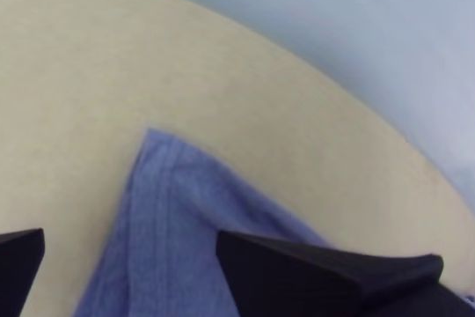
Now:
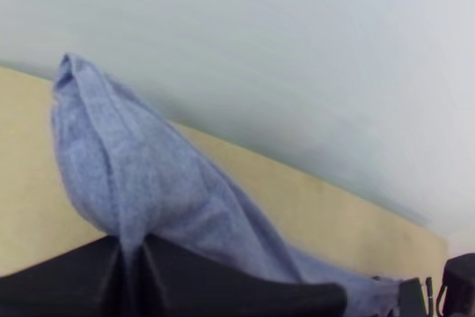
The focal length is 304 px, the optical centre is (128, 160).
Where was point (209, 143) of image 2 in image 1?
[340, 95]
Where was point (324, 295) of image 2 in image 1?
on the gripper
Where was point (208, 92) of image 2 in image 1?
[348, 24]
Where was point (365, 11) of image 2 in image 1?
out of view
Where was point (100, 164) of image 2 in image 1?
moved
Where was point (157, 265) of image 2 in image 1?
on the gripper
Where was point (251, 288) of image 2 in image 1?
on the gripper
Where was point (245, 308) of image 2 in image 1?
on the gripper
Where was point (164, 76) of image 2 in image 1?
out of view
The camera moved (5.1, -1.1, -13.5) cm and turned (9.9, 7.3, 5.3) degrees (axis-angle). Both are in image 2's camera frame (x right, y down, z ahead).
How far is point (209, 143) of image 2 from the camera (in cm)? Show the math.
Match in image 1: (340, 95)
Lens distortion: too large to triangulate
Depth ≈ 38.8 cm
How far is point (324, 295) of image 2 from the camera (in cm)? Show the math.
Match in image 1: it moves with the camera, so can't triangulate
Depth ≈ 4.0 cm
